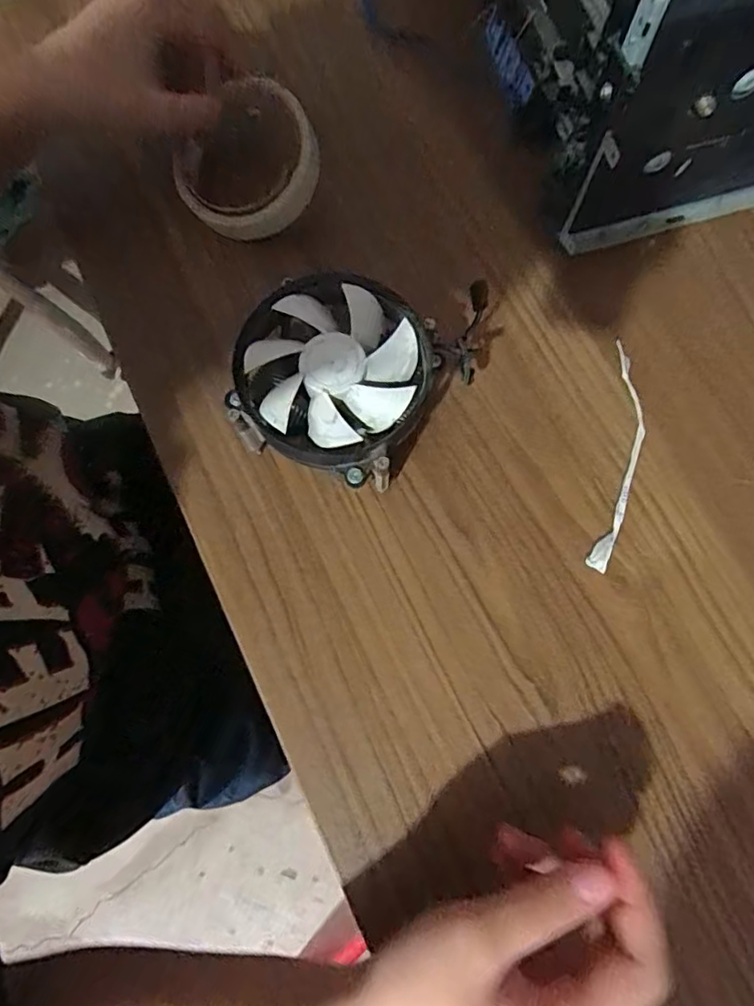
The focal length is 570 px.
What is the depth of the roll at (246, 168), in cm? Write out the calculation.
Opposite edges: (300, 101), (205, 225)
Physical size: about 9.5 cm
Size in pixels = sqrt((300 - 205)^2 + (225 - 101)^2) = 156 px
Depth = focal length * physical size / size in pixels = 570 * 9.5 / 156 = 34.7 cm
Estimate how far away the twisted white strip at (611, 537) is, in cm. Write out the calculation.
Opposite edges: (629, 356), (598, 573)
Physical size: about 12.5 cm
Size in pixels = sqrt((629 - 598)^2 + (573 - 356)^2) = 219 px
Depth = focal length * physical size / size in pixels = 570 * 12.5 / 219 = 32.5 cm
